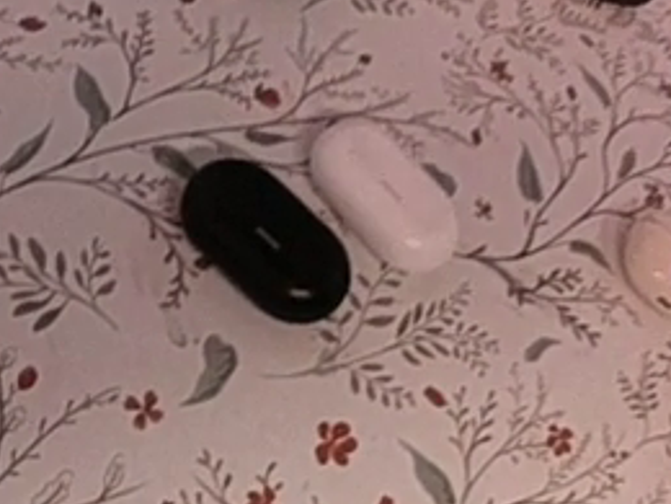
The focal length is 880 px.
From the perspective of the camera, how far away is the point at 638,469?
1.191 feet

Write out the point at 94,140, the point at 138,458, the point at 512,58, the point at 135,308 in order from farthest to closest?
1. the point at 512,58
2. the point at 94,140
3. the point at 135,308
4. the point at 138,458

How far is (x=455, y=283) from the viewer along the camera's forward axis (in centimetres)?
35.5

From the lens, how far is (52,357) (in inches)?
10.41

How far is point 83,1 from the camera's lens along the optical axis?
0.329 metres

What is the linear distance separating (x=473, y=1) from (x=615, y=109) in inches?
3.82

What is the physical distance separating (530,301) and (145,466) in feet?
0.603

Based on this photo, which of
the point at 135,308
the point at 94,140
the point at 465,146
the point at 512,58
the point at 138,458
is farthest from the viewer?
the point at 512,58

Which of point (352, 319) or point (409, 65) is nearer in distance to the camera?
point (352, 319)

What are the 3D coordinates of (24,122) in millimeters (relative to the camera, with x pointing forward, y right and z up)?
(295, -108, 47)

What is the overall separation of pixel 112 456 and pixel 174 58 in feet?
0.524

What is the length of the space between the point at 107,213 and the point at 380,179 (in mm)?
101

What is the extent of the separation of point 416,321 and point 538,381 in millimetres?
61

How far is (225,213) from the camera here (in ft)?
0.960

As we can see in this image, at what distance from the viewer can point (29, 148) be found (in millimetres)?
291

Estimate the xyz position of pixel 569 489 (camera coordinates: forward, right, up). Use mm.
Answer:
(340, 96, -93)

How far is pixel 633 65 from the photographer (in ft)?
1.613

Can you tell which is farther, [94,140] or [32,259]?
[94,140]

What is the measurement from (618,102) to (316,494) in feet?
0.958

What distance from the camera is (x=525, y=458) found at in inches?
13.21

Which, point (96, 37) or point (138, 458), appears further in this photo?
point (96, 37)

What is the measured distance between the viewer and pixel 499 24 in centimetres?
44.6

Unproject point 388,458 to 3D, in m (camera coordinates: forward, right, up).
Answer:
(0.306, 0.020, -0.072)
